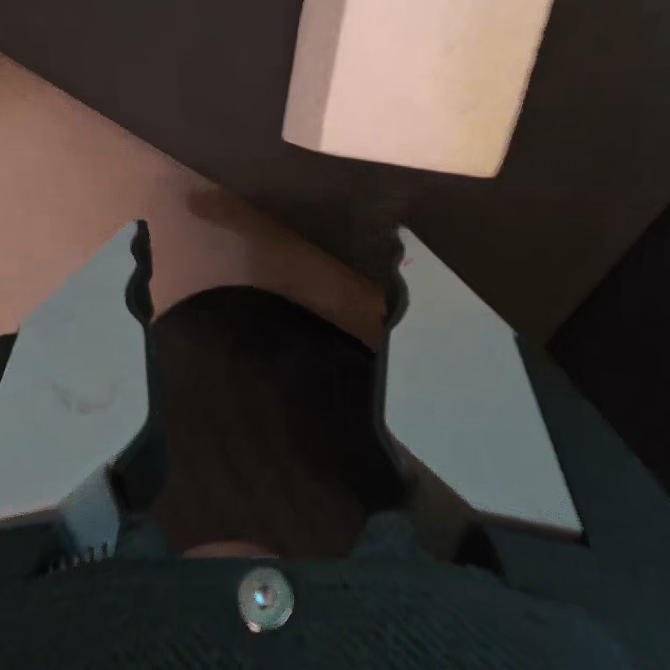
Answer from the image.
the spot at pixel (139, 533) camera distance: 6 centimeters
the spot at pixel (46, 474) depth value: 6 centimeters
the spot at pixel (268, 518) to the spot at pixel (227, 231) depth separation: 5 centimeters
